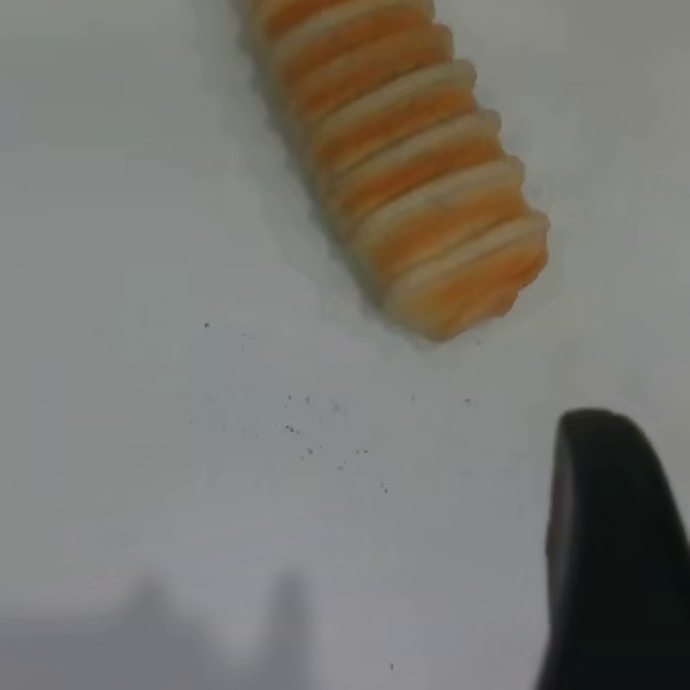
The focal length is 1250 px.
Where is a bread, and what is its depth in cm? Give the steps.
Location: (414, 177)
Opposite edges: (303, 162), (473, 81)
Span in the image = √((473 − 303)² + (162 − 81)²) = 188 px
Real span ≈ 5.5 cm
Distance from the camera = focal length × real span ÷ span in the image = 1250 × 5.5 ÷ 188 = 36.6 cm
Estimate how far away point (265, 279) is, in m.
0.367
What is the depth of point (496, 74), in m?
0.409
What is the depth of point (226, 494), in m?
0.340
